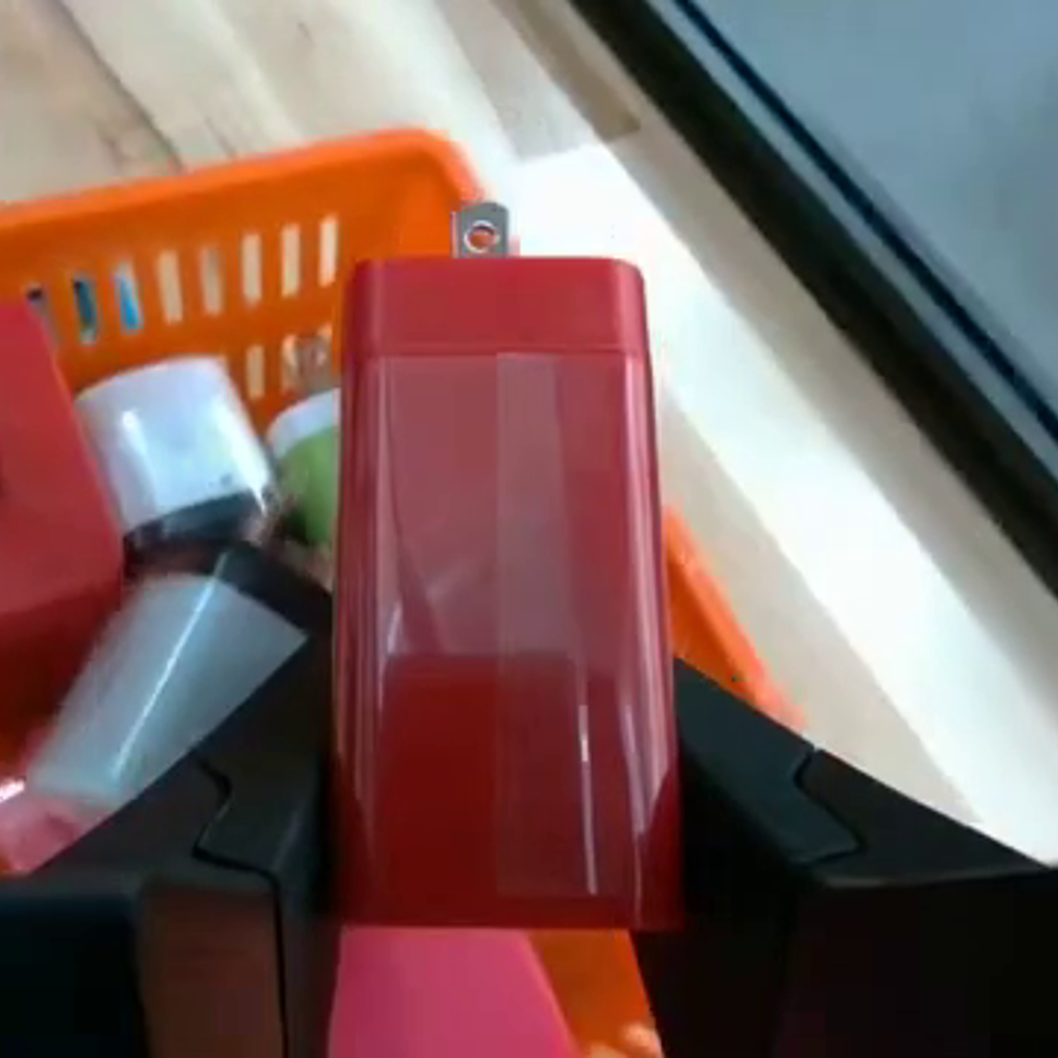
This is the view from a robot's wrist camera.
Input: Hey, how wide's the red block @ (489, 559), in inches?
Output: Close to 1.1 inches.
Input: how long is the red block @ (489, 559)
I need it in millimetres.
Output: Around 56 millimetres, longest side.
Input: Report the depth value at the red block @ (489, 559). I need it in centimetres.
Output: It's 7.8 centimetres away.
